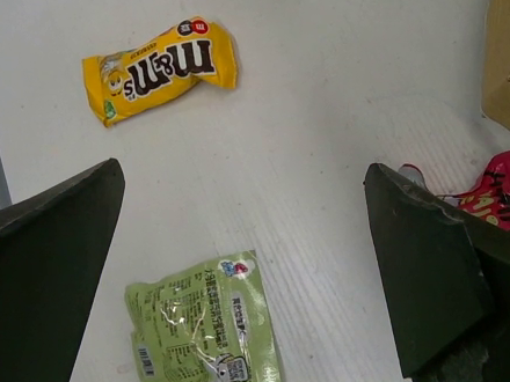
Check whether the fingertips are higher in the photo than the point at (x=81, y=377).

yes

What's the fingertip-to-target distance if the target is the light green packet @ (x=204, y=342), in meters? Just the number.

0.192

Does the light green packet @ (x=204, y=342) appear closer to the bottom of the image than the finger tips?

yes

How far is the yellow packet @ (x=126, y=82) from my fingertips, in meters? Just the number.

0.226

